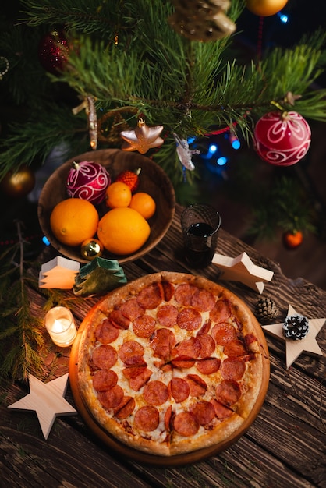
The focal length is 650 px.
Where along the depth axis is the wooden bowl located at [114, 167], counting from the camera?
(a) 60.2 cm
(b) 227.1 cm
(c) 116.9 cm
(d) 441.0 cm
c

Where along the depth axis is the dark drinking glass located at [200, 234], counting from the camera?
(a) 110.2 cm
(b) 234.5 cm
a

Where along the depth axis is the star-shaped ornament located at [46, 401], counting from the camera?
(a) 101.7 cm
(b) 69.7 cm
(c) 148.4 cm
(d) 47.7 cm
a

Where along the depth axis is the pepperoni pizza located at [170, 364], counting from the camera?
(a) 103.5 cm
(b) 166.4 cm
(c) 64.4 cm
a

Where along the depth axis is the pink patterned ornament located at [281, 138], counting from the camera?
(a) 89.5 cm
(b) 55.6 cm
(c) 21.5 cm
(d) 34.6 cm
a

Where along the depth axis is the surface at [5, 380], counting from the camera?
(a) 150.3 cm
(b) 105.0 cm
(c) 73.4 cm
b

